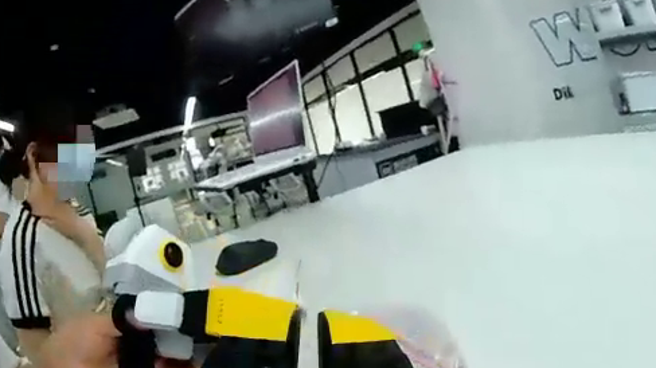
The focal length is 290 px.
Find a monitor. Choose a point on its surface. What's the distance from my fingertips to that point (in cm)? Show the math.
Where the fingertips would meet: at (325, 296), depth ≈ 12.8 cm
Monitor: at (276, 121), depth ≈ 81.8 cm
Forward = object depth − fingertip depth = 81.8 − 12.8 = 69.0 cm
Right of the fingertips ≈ -8.7 cm
Down from the fingertips ≈ -22.8 cm
Straight-line distance = √(forward² + right² + down²) = √(69.0² + (-8.7)² + (-22.8)²) = 73.2 cm
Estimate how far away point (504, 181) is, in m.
0.479
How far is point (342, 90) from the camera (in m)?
4.984
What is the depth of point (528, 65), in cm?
182.3
